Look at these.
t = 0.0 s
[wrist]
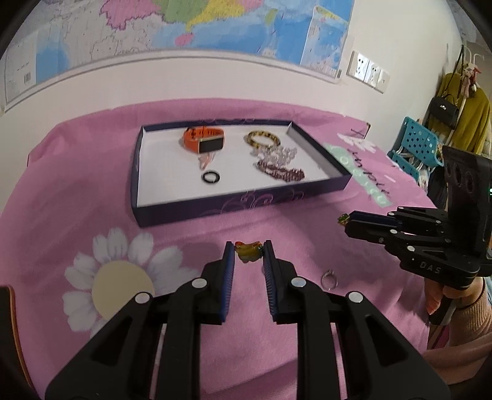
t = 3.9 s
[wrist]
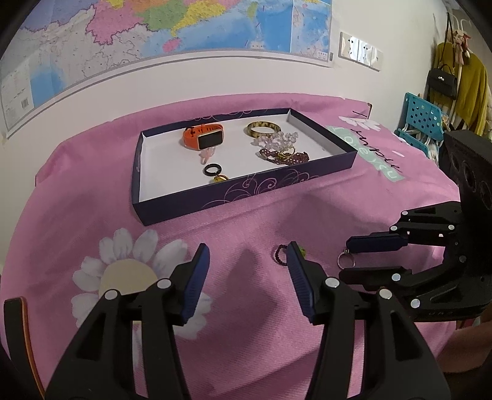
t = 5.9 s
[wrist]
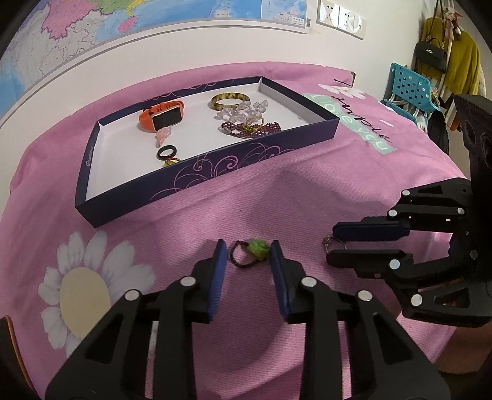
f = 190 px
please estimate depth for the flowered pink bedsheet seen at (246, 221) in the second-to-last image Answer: 18 centimetres from the camera.
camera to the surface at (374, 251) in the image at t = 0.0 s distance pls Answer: The camera is 20 centimetres from the surface at (374, 251) in the image at t = 0.0 s.
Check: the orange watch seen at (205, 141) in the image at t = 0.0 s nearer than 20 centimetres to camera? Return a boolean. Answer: False
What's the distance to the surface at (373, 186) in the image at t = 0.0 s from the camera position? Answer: It's 31 centimetres away.
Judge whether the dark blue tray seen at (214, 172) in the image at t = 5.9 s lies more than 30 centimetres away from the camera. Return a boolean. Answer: False
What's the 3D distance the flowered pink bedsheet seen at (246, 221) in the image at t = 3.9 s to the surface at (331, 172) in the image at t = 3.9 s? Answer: approx 15 centimetres
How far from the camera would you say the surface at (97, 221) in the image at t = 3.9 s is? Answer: Around 17 centimetres.
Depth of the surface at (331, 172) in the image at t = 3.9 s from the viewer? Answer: It's 24 centimetres away.
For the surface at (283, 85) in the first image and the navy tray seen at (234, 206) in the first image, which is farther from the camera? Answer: The surface at (283, 85) in the first image is further away.
